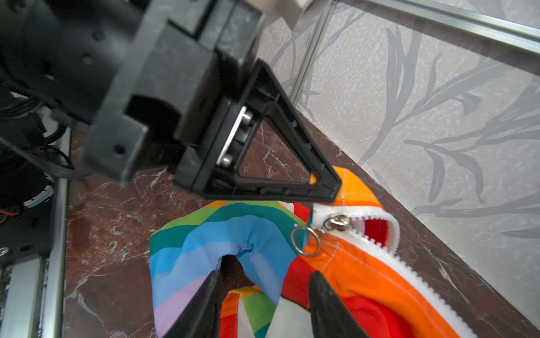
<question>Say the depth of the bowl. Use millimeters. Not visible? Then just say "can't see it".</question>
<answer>can't see it</answer>
<question>What's the spatial distance between the spot at pixel (135, 294) and the spot at pixel (267, 295), in millimeters?</question>
<answer>Around 171 mm.</answer>
<question>What's the distance from my viewpoint to the zipper, in millimeters? Not visible? Then just say "can't see it".</question>
<answer>The depth is 103 mm.</answer>
